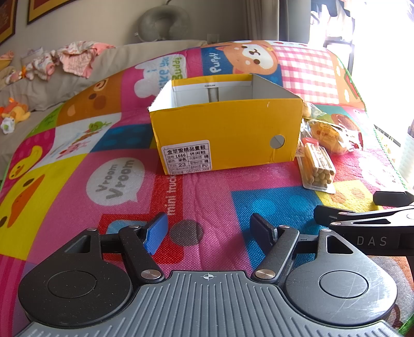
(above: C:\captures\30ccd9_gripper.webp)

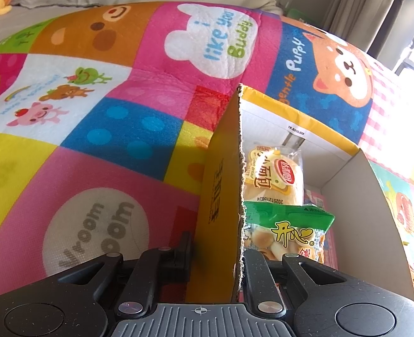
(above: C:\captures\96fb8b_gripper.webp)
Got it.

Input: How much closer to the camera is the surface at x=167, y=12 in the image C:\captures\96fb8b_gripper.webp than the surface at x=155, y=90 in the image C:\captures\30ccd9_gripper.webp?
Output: 105mm
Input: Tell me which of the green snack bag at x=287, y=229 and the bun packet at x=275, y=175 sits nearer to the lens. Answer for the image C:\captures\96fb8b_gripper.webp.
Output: The green snack bag
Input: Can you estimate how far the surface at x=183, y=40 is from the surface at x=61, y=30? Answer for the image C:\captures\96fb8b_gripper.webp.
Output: ~211mm
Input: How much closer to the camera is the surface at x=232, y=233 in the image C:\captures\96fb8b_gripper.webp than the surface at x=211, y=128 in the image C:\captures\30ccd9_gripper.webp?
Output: 92mm
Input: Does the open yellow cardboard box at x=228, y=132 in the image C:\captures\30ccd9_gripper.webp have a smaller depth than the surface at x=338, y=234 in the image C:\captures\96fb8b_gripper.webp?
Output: Yep
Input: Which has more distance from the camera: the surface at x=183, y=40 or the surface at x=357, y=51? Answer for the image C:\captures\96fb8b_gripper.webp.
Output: The surface at x=357, y=51
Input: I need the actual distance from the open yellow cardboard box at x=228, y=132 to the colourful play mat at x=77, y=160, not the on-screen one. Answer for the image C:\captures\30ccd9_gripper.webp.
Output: ~222mm
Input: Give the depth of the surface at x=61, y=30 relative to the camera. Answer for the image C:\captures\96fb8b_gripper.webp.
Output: ~290mm
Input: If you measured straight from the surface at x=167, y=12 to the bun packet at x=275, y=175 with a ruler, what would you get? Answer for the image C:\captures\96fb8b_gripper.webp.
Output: ~305mm
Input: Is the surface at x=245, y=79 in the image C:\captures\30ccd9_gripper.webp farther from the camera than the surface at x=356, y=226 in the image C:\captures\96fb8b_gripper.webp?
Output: Yep
